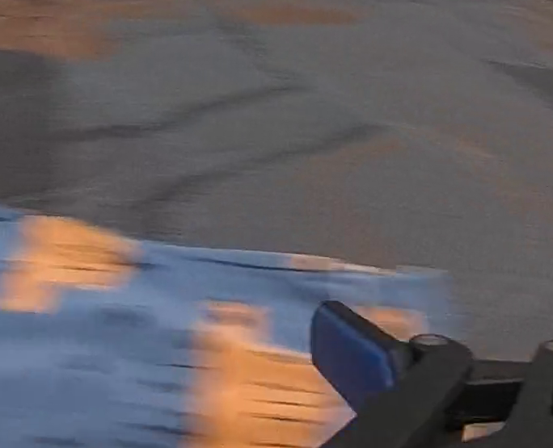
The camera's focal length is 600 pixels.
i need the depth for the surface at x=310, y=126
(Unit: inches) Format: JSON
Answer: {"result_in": 16.7}
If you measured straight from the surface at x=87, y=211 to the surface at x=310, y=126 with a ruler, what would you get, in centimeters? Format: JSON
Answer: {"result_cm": 18.6}
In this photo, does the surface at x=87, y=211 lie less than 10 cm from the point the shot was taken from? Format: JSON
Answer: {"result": false}
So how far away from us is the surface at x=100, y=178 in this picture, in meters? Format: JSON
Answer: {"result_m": 0.330}
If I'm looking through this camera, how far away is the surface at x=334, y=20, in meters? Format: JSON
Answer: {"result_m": 0.711}
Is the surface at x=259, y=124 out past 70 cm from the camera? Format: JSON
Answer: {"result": false}
